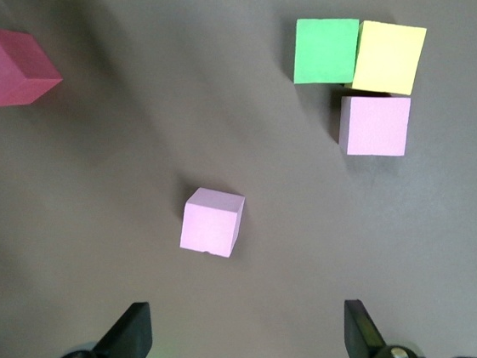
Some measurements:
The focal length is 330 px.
Question: Select the object farther from the gripper's fingertips: the green block located at <325, 55> or the pink block located at <26, 75>.
Answer: the pink block

Question: Moving the yellow block located at <389, 48> toward the pink block located at <26, 75>: is that a move to the left or to the right in this view?
Answer: left

Question: Down or up — which way should the gripper shift in the frame to approach the yellow block located at <389, 48>?
Answer: up

